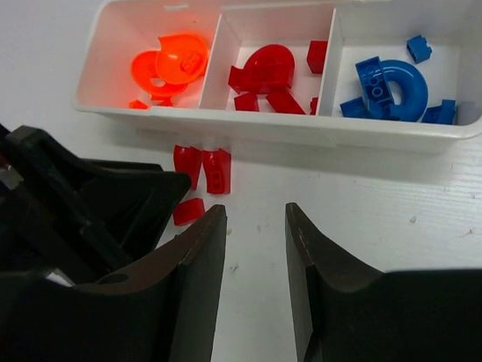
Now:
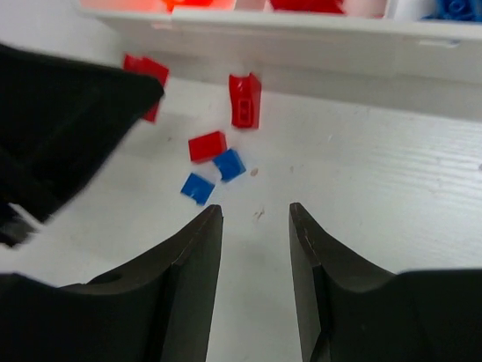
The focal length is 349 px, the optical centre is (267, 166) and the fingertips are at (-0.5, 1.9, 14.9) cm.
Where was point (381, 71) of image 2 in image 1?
[325, 144]
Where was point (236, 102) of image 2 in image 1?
[209, 174]
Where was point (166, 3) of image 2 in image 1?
[148, 92]
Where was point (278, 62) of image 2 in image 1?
[242, 137]
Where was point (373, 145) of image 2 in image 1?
[325, 205]
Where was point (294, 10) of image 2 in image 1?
[253, 94]
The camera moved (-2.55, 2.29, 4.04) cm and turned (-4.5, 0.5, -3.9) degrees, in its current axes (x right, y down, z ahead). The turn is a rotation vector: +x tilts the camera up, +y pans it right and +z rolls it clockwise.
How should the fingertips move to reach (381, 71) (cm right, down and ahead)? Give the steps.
In image 1: (325, 144)
Lens distortion: small
With the camera's turn undone = (325, 144) rotated by (4.5, -0.5, 3.9) degrees = (325, 120)
Shift in x = 325 - 381 = -56 px
Pixels from centre = 325 - 267 = 58 px
Depth = (focal length * move right - pixels from centre * move ahead) / shift = (349 * (-2.55) - 58 * 4.04) / (-56) = (-889.95 - 234.32) / (-56) = -1124.27 / (-56) = 20.1 cm
Right of the camera = (x - centre x) * depth / focal length = (381 - 267) * 20.1 / 349 = 6.6 cm
Down from the camera = (y - centre y) * depth / focal length = (71 - 166) * 20.1 / 349 = -5.5 cm
Offset = (right, down, depth) - fingertips = (6.6, -5.5, 20.1) - (-0.5, 1.9, 14.9) = (7.1, -7.4, 5.2) cm
Between the fingers? no
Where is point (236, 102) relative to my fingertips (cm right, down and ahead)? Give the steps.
In image 1: (209, 174)
Lens distortion: small
With the camera's turn undone = (209, 174) rotated by (4.5, -0.5, 3.9) degrees = (206, 142)
Shift in y = 142 - 102 = 40 px
Pixels from centre = 142 - 166 = -24 px
Depth = (focal length * move down - pixels from centre * move ahead) / shift = (349 * 2.29 - (-24) * 4.04) / 40 = (799.21 - (-96.96)) / 40 = 896.17 / 40 = 22.4 cm
Right of the camera = (x - centre x) * depth / focal length = (236 - 267) * 22.4 / 349 = -2.0 cm
Down from the camera = (y - centre y) * depth / focal length = (102 - 166) * 22.4 / 349 = -4.1 cm
Offset = (right, down, depth) - fingertips = (-2.0, -4.1, 22.4) - (-0.5, 1.9, 14.9) = (-1.5, -6.0, 7.5) cm
Between the fingers? no
